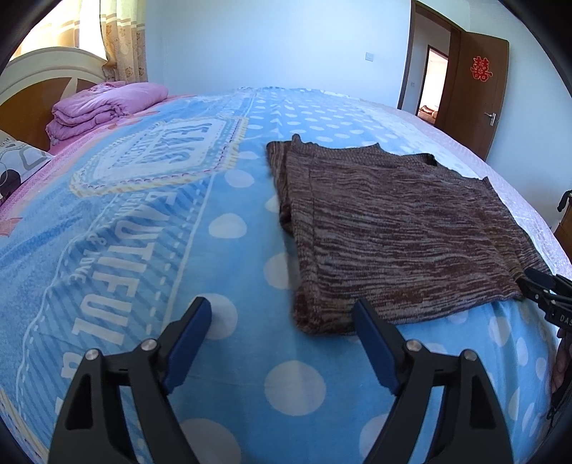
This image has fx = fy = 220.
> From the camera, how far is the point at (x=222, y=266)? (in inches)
Around 5.4 inches.
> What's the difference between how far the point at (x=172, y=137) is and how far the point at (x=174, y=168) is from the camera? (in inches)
3.6 inches behind.
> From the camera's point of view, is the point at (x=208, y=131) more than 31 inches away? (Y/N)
N
